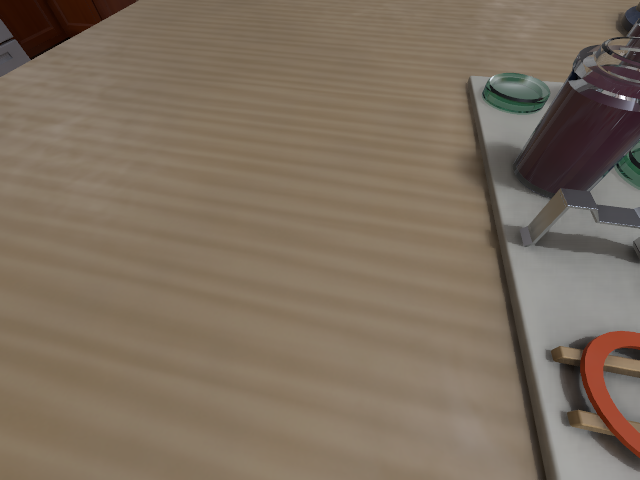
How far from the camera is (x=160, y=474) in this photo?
5.10 inches

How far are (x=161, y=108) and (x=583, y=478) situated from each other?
0.41 meters

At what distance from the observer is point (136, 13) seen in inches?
19.75

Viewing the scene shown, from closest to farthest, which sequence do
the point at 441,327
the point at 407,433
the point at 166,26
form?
the point at 407,433
the point at 441,327
the point at 166,26

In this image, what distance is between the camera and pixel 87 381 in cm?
15.3

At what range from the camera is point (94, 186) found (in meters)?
0.24

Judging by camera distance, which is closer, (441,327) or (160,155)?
(441,327)

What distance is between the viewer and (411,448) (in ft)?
0.44

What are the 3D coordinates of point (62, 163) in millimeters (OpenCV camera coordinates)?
(-228, -68, 261)

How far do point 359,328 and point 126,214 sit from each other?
0.628 feet

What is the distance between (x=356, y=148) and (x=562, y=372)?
0.21 meters

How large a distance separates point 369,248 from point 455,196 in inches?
3.44

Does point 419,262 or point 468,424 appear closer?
point 468,424

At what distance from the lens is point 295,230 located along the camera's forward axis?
211mm

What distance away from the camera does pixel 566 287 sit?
172mm

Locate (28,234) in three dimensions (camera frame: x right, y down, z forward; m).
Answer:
(-0.211, -0.004, 0.212)

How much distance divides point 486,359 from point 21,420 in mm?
235

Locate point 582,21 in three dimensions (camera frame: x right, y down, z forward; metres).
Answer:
(0.404, -0.336, 0.452)

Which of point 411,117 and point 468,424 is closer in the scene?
point 468,424

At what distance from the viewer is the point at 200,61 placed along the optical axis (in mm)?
384

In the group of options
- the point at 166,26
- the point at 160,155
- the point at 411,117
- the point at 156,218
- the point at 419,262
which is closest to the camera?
the point at 419,262

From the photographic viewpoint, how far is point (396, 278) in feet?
0.61

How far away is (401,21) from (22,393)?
1.952 feet
